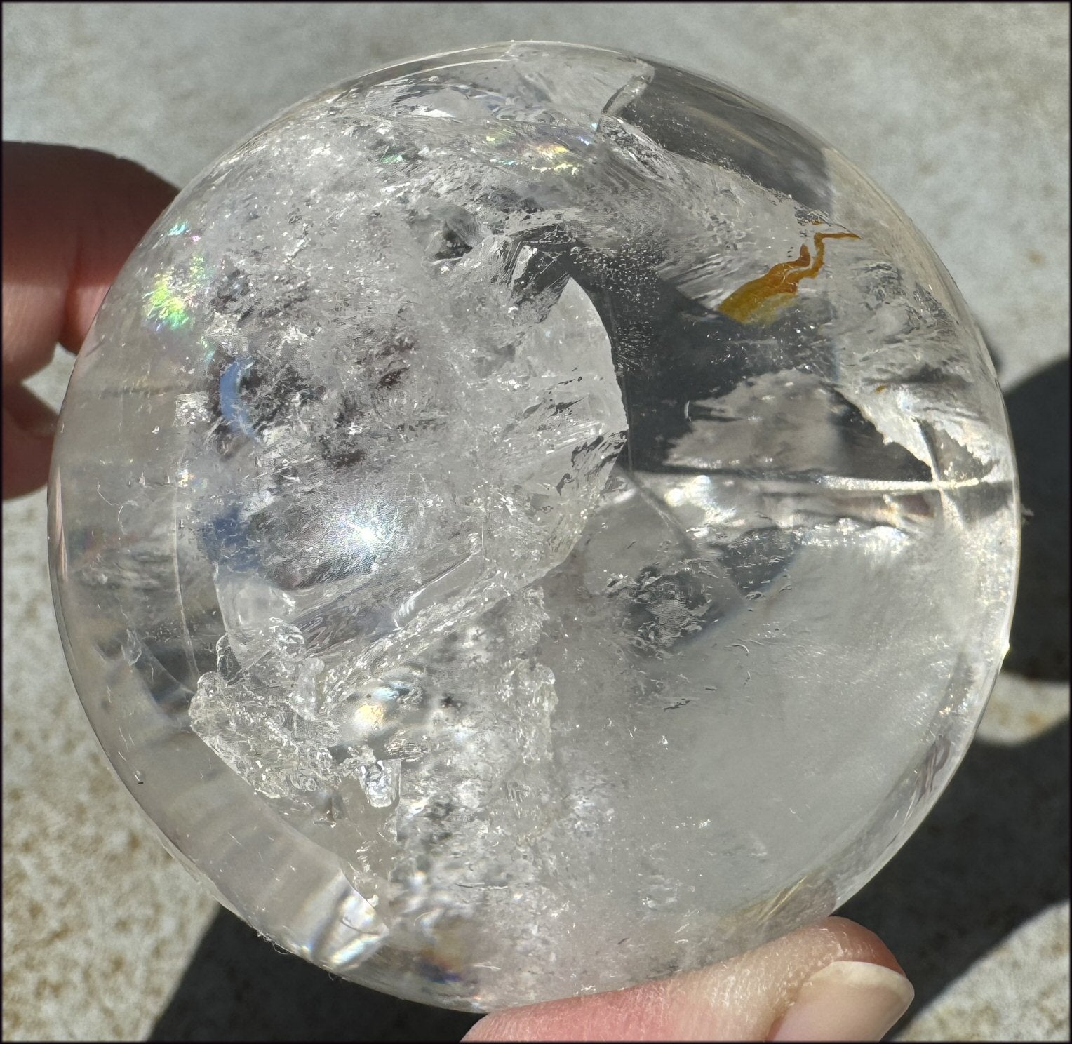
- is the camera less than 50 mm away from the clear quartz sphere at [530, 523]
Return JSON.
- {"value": false}
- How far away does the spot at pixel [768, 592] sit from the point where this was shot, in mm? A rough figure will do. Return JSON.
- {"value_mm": 108}
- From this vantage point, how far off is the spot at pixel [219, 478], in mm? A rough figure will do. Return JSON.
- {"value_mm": 108}
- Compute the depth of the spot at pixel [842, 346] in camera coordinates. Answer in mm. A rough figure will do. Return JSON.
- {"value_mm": 110}
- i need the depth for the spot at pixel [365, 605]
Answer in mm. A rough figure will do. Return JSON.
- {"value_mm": 107}
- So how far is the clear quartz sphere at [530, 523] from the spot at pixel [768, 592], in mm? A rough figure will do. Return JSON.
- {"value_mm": 17}
